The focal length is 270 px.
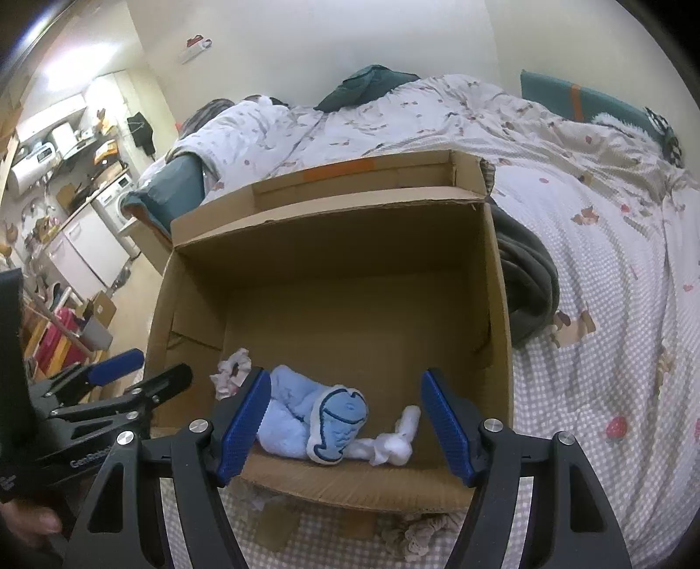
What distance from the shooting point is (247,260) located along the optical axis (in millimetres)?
245

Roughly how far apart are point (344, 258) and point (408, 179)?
15.8 centimetres

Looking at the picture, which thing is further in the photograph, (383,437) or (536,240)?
(536,240)

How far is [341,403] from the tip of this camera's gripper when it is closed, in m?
0.07

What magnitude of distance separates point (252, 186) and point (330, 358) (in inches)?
11.14

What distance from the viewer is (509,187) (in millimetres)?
388

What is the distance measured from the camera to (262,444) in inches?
7.08

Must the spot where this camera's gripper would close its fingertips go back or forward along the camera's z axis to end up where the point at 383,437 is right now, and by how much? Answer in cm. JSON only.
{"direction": "forward", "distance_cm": 6.1}

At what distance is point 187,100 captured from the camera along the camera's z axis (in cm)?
111.2

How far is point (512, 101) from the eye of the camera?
2.249 feet

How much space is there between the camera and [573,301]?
0.712 feet

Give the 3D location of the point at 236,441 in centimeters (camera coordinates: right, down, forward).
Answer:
(-3.7, 4.5, 7.5)

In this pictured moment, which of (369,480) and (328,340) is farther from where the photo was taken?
(328,340)

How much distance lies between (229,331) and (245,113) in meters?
1.01

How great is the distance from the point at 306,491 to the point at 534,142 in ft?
2.81

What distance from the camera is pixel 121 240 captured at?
1943 mm

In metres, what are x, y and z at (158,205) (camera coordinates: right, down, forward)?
(-0.416, -0.215, 0.455)

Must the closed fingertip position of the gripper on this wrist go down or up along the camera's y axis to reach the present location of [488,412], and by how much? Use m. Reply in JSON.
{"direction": "down", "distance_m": 0.034}

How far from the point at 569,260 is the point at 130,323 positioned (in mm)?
2113

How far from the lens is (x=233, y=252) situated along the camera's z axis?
0.23m

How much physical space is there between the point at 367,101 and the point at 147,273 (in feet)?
6.75

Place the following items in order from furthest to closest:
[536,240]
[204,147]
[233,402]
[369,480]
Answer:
[204,147] > [536,240] > [369,480] > [233,402]

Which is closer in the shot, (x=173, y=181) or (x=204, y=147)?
(x=173, y=181)

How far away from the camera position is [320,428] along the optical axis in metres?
0.18

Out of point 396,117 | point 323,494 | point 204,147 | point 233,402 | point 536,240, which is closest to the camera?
point 233,402

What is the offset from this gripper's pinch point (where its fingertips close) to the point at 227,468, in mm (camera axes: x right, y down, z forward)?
(-37, 13, -65)

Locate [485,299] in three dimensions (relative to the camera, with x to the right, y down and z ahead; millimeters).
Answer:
(93, -3, 166)
